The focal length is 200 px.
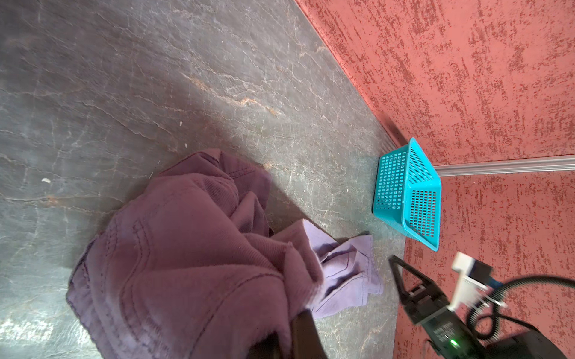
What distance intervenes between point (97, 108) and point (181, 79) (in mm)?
104

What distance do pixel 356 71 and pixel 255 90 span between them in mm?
367

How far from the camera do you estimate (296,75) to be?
43.9 centimetres

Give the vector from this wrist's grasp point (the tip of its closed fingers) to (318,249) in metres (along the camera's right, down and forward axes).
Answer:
(0.075, 0.099, 0.358)

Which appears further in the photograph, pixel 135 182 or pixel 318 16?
pixel 318 16

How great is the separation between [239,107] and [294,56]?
19.1 cm

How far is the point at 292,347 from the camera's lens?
61 millimetres

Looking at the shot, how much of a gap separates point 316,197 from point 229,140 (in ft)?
0.760

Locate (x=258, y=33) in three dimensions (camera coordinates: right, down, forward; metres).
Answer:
(-0.051, -0.252, 0.374)

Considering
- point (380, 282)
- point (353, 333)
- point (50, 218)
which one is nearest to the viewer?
point (50, 218)

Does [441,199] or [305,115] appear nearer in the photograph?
[305,115]

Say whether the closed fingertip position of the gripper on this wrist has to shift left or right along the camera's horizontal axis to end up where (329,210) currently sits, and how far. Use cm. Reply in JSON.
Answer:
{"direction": "right", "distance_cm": 10.8}

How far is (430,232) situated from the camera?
0.742 metres

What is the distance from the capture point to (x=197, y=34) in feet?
0.989

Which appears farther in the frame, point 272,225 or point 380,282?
point 380,282

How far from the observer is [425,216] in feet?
2.530

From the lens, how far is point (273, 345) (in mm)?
61

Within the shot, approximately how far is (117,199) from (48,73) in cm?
13.3

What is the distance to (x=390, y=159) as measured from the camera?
62.9cm

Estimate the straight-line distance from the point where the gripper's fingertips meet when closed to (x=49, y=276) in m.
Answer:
0.255

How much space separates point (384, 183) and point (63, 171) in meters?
0.677

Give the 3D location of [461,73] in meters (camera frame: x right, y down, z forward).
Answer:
(0.433, -0.242, 0.495)

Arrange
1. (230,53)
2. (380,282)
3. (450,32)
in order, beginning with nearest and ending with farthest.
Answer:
1. (230,53)
2. (450,32)
3. (380,282)

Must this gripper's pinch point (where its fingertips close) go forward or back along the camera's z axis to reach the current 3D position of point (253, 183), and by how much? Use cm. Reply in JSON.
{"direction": "forward", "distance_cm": 24.4}

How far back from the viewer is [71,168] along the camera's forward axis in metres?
0.210

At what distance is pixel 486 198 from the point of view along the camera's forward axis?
0.740 metres

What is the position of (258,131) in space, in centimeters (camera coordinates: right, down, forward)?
(-4.9, -8.0, 36.5)
